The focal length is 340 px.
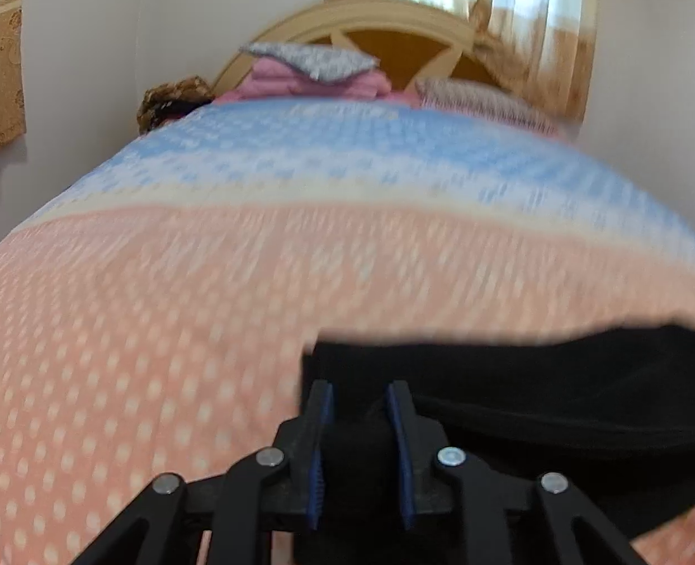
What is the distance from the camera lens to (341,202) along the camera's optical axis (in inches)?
15.86

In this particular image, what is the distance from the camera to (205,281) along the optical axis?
271 mm

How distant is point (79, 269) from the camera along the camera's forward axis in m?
0.266

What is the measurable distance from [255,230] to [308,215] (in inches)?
2.55

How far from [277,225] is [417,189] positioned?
20.4 centimetres

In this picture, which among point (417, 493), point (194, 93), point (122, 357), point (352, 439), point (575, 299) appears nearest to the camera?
point (417, 493)

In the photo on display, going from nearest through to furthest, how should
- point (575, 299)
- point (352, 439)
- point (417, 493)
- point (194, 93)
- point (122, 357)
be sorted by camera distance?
1. point (417, 493)
2. point (352, 439)
3. point (122, 357)
4. point (575, 299)
5. point (194, 93)

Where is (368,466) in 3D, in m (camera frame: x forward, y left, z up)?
(0.098, -0.007, -0.058)

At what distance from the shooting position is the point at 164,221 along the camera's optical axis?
0.354 meters

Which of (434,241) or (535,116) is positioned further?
(535,116)

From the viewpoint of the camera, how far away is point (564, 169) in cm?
74.1

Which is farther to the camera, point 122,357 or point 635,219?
point 635,219

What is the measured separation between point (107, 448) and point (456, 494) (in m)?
0.188

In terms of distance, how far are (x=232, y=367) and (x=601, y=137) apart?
2291mm

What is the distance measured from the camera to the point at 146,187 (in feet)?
1.432

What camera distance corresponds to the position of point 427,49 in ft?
4.638

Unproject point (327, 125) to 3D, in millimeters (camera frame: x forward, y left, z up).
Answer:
(770, 48, 379)

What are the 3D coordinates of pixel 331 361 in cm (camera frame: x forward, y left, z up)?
(18.0, 0.9, -4.2)

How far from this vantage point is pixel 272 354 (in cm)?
21.3

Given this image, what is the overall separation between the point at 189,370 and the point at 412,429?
158mm

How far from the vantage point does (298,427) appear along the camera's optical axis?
93mm

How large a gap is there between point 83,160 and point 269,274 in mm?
1601

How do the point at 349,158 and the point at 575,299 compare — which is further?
the point at 349,158
